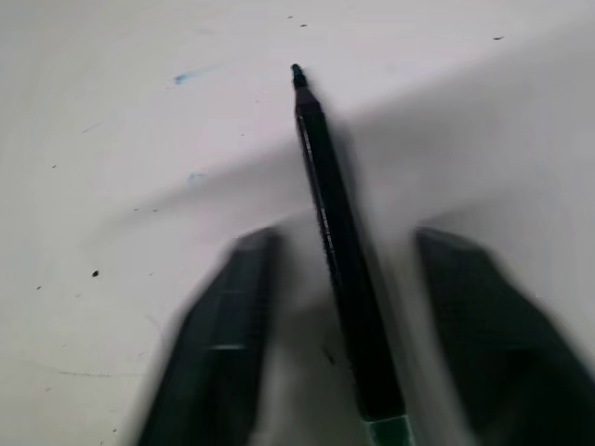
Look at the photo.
(1) Need depth of the black marker at pixel <338, 251> from the camera.
a. 4.6 centimeters
b. 19.2 centimeters
c. 9.3 centimeters
Solution: c
(2) which one closer to camera, the point at <376, 317> or the point at <294, 132>?
a. the point at <376, 317>
b. the point at <294, 132>
Solution: a
(3) Depth estimate for the point at <349, 156>, please.
a. 10.7 centimeters
b. 23.1 centimeters
c. 2.3 centimeters
d. 4.9 centimeters
Solution: a
(4) Could you estimate how far the point at <413, 181> is from the camera?
a. 19.2 centimeters
b. 10.3 centimeters
Solution: b
(5) Could you work out the distance between the black marker at pixel <338, 251> and the point at <311, 176>?
a. 4.3 centimeters
b. 14.8 centimeters
c. 8.0 centimeters
d. 2.3 centimeters
Solution: d
(6) quick q: the point at <311, 176> under 5 centimeters from the cam?
a. Yes
b. No
Solution: b
